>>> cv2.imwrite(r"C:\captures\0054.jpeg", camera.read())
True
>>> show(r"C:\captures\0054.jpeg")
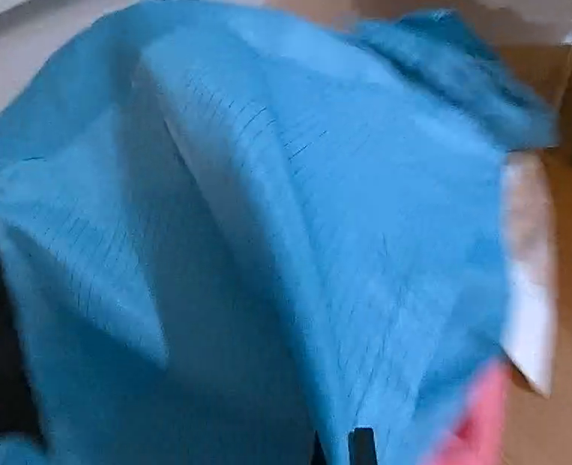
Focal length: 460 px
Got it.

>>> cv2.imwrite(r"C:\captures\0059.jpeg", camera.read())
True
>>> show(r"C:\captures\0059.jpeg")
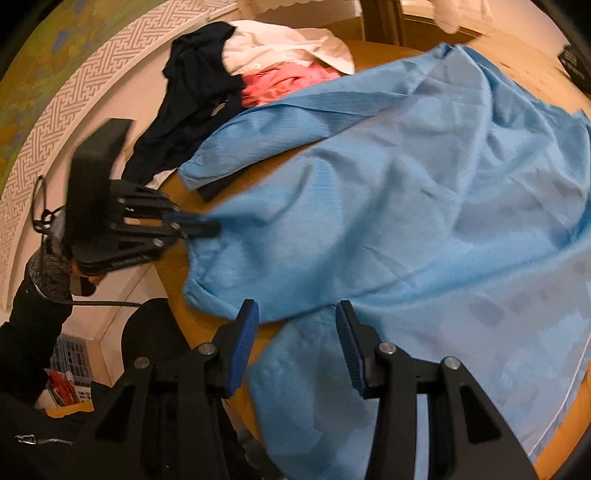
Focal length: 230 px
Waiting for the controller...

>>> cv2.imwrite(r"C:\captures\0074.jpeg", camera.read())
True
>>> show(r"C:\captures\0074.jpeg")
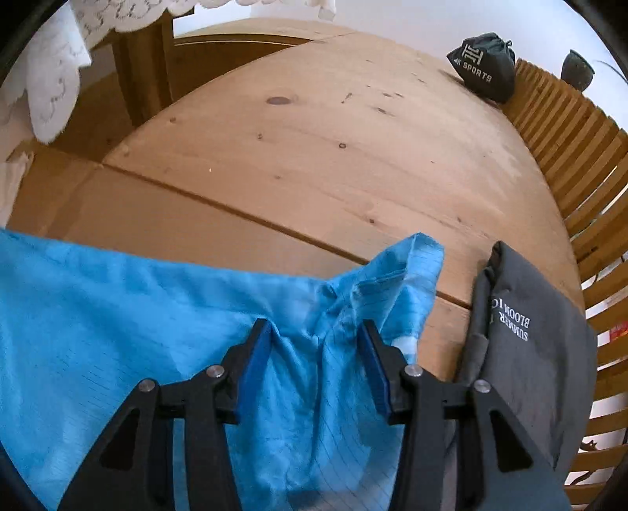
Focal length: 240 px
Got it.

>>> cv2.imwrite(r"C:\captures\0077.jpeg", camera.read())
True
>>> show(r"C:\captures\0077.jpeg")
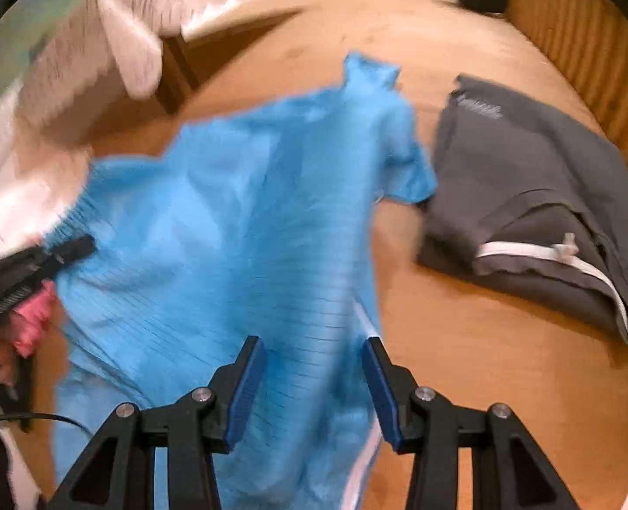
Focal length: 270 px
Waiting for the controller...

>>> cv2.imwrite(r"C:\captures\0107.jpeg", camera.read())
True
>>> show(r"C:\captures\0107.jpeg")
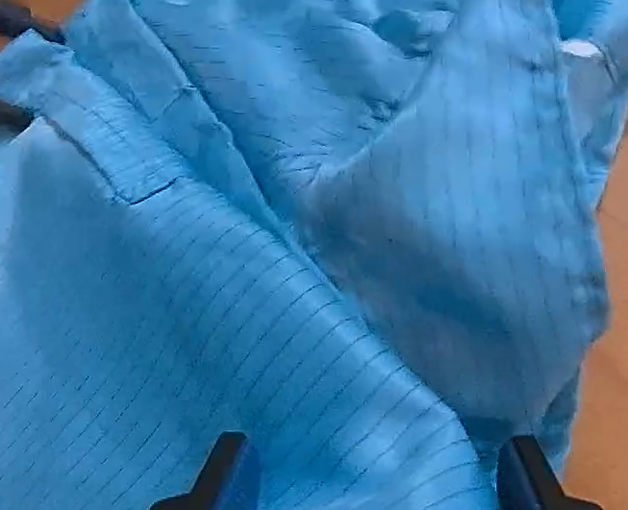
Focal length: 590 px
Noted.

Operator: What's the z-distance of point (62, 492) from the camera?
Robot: Depth: 0.151 metres.
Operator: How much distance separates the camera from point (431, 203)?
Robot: Approximately 0.130 metres.
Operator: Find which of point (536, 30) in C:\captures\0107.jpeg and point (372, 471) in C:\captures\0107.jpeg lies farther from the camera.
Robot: It's point (536, 30) in C:\captures\0107.jpeg.
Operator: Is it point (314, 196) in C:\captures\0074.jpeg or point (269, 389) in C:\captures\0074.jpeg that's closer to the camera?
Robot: Point (269, 389) in C:\captures\0074.jpeg, by the look of it.
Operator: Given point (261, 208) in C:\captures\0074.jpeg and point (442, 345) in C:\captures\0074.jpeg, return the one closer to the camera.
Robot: Point (442, 345) in C:\captures\0074.jpeg is nearer.
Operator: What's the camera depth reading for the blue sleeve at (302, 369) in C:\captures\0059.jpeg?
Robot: I'd estimate 0.144 metres.
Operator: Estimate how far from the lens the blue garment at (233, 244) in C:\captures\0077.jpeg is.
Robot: Depth: 0.190 metres.
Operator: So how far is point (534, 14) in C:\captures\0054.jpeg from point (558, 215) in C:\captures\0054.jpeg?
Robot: It's about 0.216 metres.
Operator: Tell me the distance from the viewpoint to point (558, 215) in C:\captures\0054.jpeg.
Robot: Approximately 0.351 metres.
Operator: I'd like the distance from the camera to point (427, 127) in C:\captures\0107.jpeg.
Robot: I'd say 0.136 metres.
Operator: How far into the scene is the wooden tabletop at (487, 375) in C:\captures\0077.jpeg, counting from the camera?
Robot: About 0.151 metres from the camera.
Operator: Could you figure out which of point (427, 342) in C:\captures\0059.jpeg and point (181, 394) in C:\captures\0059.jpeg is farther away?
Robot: The farther one is point (427, 342) in C:\captures\0059.jpeg.
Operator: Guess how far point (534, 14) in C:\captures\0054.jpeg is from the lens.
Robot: It's roughly 0.388 metres from the lens.
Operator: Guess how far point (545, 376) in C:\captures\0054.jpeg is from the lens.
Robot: Point (545, 376) in C:\captures\0054.jpeg sits about 0.231 metres away.
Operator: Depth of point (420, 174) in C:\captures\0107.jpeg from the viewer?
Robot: Its depth is about 0.133 metres.
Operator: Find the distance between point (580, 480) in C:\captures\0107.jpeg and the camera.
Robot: It's roughly 0.126 metres from the lens.
